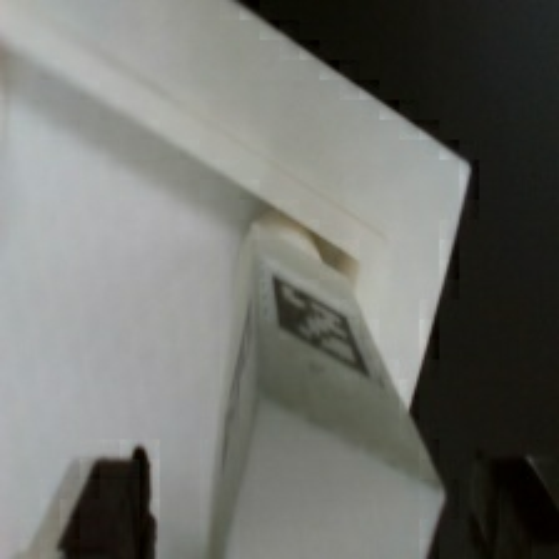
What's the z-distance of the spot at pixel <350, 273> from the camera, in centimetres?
About 12.5 centimetres

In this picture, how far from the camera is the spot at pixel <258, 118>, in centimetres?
About 11.3 centimetres

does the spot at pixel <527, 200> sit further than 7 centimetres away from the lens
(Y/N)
Y

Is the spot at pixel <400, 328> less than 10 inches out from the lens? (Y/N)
Y

